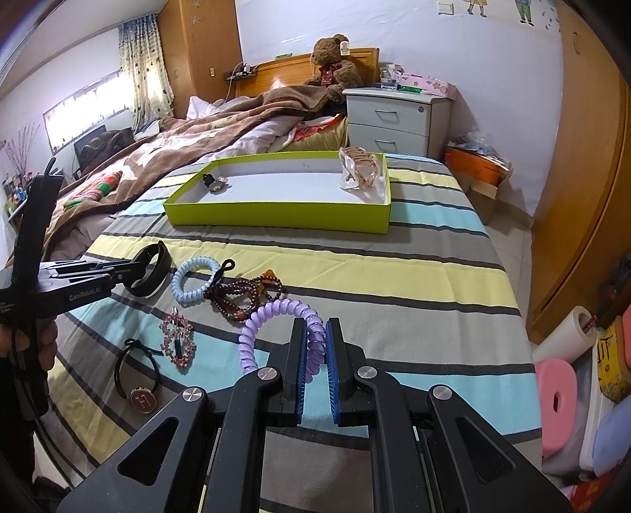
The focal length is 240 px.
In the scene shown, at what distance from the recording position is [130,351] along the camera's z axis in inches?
6.08

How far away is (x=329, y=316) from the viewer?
0.172 m

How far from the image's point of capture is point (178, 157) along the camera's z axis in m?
0.690

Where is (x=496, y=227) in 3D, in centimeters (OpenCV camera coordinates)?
(95.8, -19.8, 100.1)

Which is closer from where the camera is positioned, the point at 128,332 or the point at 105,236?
the point at 128,332

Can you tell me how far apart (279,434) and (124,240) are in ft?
1.113

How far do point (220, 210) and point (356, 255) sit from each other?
0.155 metres

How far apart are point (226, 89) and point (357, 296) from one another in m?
2.434

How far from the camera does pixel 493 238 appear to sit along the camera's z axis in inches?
37.19

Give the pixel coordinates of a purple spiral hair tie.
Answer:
(272, 319)

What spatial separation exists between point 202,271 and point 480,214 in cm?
125.3

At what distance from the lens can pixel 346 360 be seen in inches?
3.13

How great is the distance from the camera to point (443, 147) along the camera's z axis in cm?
101.7

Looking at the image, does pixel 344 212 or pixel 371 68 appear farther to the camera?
pixel 371 68

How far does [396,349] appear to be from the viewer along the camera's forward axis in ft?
0.485

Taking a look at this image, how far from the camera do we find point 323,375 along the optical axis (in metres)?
0.141

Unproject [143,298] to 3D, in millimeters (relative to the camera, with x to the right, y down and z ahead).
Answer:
(-171, 33, 199)

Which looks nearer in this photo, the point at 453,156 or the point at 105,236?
the point at 105,236
